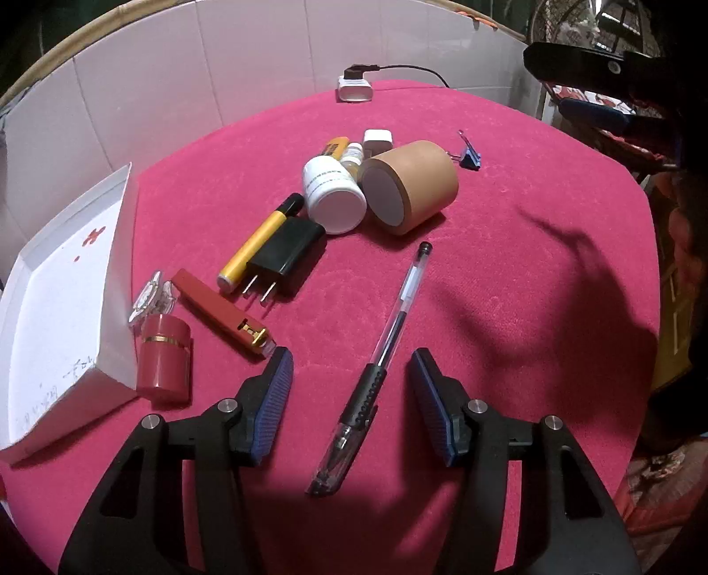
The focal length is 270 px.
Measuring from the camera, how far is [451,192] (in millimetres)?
158

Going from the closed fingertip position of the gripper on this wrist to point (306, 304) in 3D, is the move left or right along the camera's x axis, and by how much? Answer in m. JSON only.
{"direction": "left", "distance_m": 0.023}

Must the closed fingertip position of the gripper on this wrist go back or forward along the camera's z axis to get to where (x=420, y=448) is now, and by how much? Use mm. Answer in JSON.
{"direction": "back", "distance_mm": 31}

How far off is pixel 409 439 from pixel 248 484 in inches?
2.91

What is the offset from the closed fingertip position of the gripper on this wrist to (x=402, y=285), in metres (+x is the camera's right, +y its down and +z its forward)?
(0.029, -0.037, 0.018)

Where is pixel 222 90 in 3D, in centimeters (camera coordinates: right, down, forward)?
(-20.3, -31.5, 31.1)

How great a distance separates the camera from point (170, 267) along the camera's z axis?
0.560ft

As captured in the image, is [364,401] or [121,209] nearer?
[364,401]

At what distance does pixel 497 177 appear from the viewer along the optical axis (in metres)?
0.217

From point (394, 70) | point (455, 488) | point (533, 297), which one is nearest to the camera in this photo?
point (455, 488)

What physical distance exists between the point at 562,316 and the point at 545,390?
5.1cm

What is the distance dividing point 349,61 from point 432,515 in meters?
0.651

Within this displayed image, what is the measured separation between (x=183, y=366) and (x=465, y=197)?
0.223 m

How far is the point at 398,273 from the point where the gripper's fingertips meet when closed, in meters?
0.057

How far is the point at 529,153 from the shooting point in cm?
25.6

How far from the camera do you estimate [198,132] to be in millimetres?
332

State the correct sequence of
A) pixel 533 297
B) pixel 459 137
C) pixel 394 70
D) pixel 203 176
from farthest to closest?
1. pixel 394 70
2. pixel 459 137
3. pixel 203 176
4. pixel 533 297

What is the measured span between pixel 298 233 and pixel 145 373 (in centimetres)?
11.1

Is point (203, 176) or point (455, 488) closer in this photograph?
point (455, 488)

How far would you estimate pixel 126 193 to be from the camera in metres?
0.212

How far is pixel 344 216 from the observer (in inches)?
6.47

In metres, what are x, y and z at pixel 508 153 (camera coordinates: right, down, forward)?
(0.184, -0.158, 0.250)

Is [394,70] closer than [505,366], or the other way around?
[505,366]

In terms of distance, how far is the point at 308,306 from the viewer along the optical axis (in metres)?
0.145

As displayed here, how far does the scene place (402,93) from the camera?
40.0cm

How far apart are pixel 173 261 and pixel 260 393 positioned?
148 mm

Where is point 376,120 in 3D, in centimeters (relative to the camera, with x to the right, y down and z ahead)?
(3.5, -22.1, 30.7)
